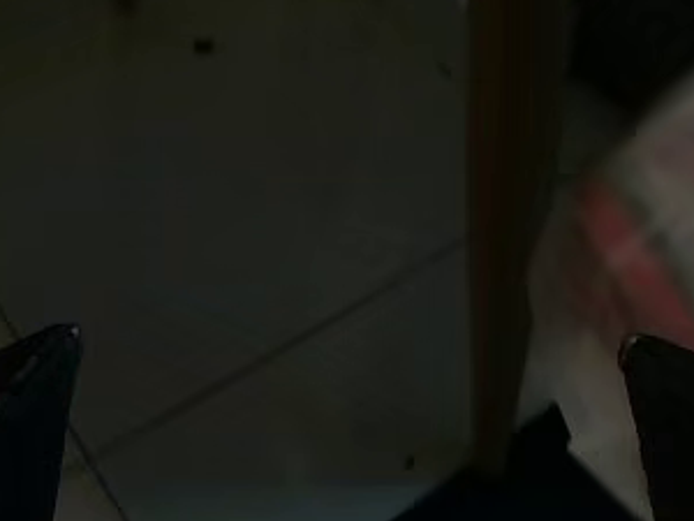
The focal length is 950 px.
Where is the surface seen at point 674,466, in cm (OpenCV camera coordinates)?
(3.4, 2.2, 10.2)

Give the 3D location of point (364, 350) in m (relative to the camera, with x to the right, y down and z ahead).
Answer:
(0.015, 0.087, 0.915)

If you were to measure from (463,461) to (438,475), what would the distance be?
2.8 centimetres

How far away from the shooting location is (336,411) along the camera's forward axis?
2.887 feet

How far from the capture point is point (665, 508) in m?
0.104

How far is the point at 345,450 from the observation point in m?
0.861

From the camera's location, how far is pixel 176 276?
3.052 feet

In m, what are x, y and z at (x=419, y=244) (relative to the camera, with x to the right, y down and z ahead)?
(0.074, -0.017, 0.989)

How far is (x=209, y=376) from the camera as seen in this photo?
881 millimetres

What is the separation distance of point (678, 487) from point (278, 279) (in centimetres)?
85.0

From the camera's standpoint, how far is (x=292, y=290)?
3.084ft

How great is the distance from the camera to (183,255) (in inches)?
37.17

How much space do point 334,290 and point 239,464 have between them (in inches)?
7.98

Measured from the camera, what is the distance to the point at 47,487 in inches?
3.84

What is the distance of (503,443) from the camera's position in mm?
825
